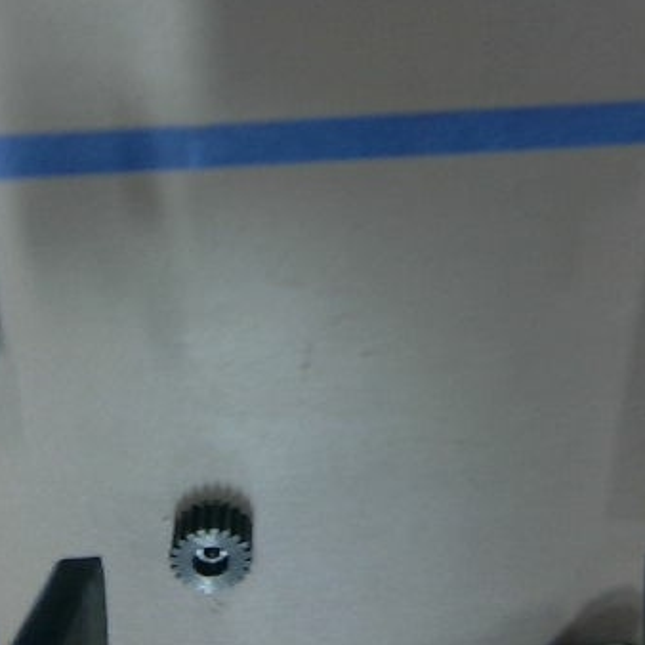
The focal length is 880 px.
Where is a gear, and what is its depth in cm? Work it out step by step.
Position in the image: (212, 533)
Edge pixels: (210, 502), (210, 592)
Apparent span = 592 − 502 = 90 px
Actual span ≈ 2.2 cm
Depth = focal length × actual span ÷ apparent span = 880 × 2.2 ÷ 90 = 21.5 cm
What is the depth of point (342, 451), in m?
0.228
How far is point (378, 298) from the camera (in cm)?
21.3
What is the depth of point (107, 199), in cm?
20.0
